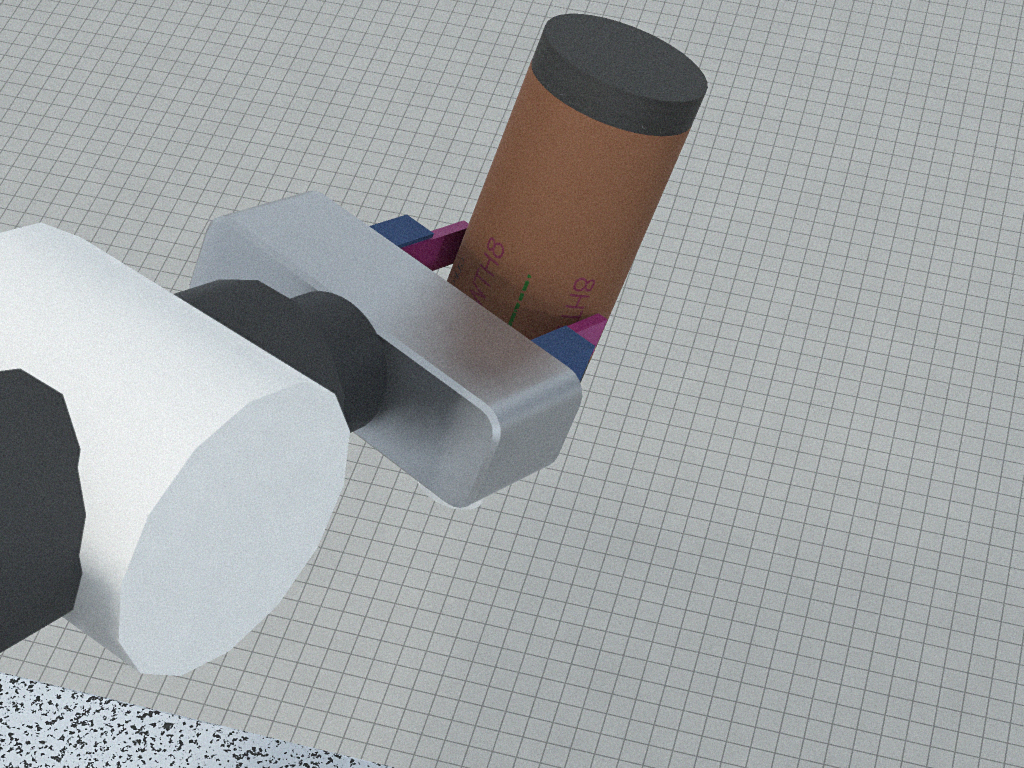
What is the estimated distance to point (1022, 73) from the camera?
2.786m

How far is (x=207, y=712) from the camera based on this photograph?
7.028 feet

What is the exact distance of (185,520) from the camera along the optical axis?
65.5 centimetres

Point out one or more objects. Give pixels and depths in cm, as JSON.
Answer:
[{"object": "bottle", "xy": [576, 175], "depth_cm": 83.5}]

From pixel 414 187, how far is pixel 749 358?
46.8 cm

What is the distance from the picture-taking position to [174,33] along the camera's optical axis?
2.831 m

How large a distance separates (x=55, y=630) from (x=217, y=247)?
1463 millimetres

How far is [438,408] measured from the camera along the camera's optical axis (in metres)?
0.774

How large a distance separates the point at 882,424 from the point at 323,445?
5.750ft

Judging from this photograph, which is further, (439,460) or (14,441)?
(439,460)

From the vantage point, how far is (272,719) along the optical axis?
2137 millimetres

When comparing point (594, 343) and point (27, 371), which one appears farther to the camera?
point (594, 343)

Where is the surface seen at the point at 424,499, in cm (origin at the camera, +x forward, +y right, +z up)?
(232.1, -9.1, -12.1)

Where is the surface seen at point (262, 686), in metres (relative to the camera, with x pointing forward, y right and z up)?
(2.163, -0.243, -0.295)

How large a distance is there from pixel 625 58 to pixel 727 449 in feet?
5.084

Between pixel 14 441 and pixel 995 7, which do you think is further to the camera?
pixel 995 7

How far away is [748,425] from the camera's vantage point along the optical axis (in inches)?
94.15

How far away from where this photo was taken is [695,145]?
2693 mm
